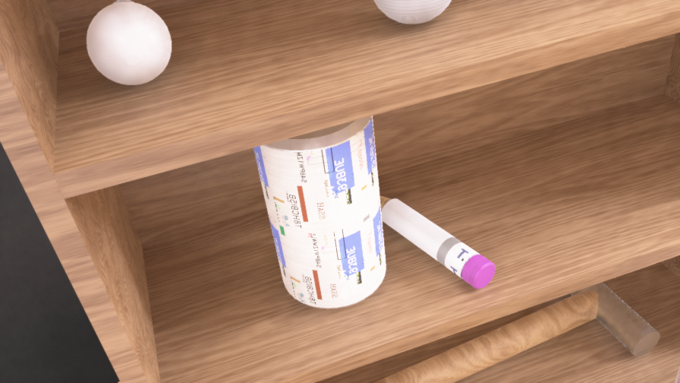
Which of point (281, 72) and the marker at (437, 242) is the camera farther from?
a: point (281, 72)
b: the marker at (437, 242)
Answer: b
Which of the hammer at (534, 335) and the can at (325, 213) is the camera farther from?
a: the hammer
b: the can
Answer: a
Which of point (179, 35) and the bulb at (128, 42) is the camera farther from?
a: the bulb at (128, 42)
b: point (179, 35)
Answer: b
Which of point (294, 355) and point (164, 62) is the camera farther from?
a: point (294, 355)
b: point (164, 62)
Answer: a
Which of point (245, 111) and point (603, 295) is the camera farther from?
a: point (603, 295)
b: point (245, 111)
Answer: a
